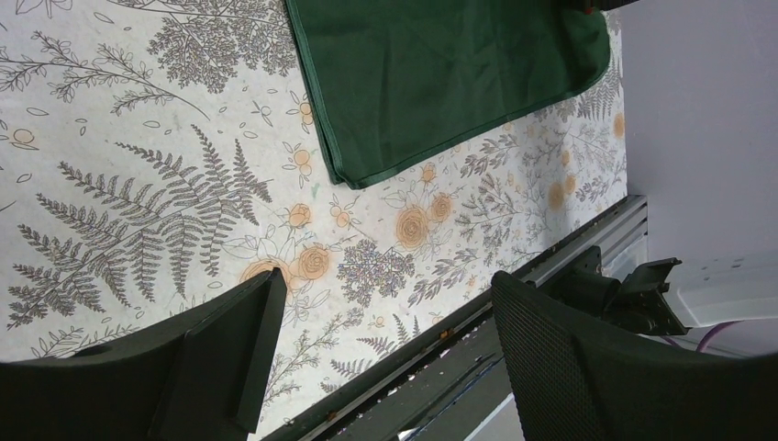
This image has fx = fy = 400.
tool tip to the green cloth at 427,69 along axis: 26.5 cm.
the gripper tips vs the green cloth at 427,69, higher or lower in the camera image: Lower.
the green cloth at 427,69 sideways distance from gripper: 3.6 cm right.
